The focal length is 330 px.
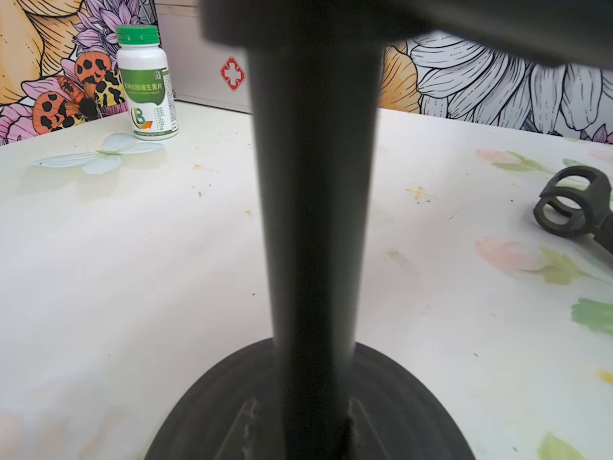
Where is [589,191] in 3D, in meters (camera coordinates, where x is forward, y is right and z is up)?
(0.232, 0.196, 0.025)

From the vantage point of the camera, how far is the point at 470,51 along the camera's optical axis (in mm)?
503

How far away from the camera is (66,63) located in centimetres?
43.5

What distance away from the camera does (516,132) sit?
0.443m

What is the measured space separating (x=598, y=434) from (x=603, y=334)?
0.061 meters

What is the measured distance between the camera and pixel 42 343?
0.531 ft

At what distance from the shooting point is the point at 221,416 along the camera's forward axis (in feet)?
0.404

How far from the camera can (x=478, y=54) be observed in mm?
499

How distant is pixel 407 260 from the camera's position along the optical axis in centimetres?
22.0

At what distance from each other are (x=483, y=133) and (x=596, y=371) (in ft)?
1.132

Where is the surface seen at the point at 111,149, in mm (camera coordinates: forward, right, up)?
(360, -210, 81)

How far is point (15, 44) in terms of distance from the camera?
15.12 inches

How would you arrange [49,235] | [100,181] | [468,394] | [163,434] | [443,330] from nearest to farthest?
1. [163,434]
2. [468,394]
3. [443,330]
4. [49,235]
5. [100,181]

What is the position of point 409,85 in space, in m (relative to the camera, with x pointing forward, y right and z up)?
(0.559, 0.171, 0.226)

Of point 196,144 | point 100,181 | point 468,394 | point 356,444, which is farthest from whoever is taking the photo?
point 196,144

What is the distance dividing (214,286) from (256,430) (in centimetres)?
11.3

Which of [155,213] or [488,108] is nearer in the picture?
[155,213]

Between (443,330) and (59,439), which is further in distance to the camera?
(443,330)

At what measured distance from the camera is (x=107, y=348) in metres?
0.160

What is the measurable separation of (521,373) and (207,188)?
0.255 metres

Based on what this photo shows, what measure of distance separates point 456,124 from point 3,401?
0.508 m

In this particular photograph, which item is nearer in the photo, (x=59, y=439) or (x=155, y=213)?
(x=59, y=439)

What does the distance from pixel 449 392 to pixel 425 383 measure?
10 millimetres
